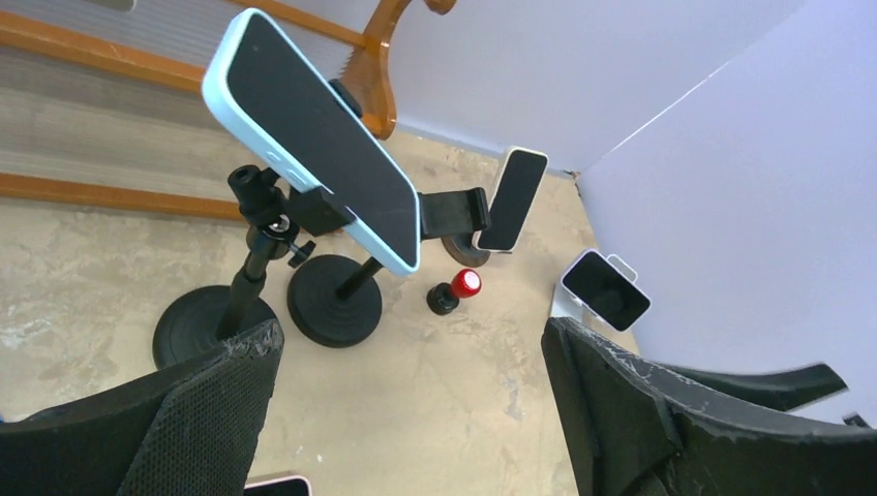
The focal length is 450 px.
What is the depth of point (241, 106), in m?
0.17
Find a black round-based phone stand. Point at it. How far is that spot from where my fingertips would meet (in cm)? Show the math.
Where the fingertips would meet: pixel (421, 327), depth ≈ 14.8 cm
Black round-based phone stand: pixel (336, 314), depth ≈ 49.3 cm
Ahead = object depth - fingertip depth = 49.3 - 14.8 = 34.5 cm
Right of the fingertips ≈ -11.3 cm
Down from the fingertips ≈ 4.4 cm
Straight-line distance = sqrt(ahead^2 + right^2 + down^2) = sqrt(34.5^2 + (-11.3)^2 + 4.4^2) = 36.6 cm
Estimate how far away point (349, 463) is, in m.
0.45
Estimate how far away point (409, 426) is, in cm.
50.1
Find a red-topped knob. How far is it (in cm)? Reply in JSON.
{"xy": [466, 279], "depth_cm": 55.1}
